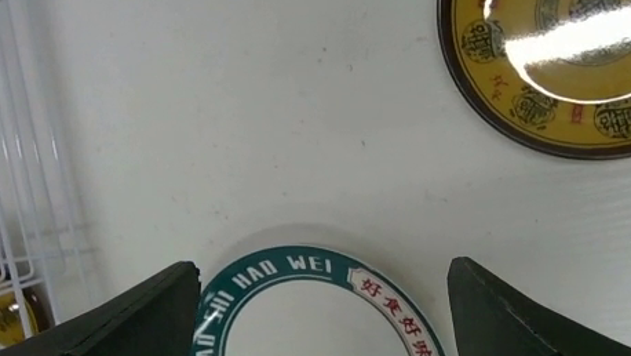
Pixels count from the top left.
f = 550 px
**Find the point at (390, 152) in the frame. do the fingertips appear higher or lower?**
lower

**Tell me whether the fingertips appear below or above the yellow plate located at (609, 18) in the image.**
below

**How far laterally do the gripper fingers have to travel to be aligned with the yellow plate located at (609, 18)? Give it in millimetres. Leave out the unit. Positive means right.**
+135

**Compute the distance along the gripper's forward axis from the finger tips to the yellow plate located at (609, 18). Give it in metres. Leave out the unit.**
0.15

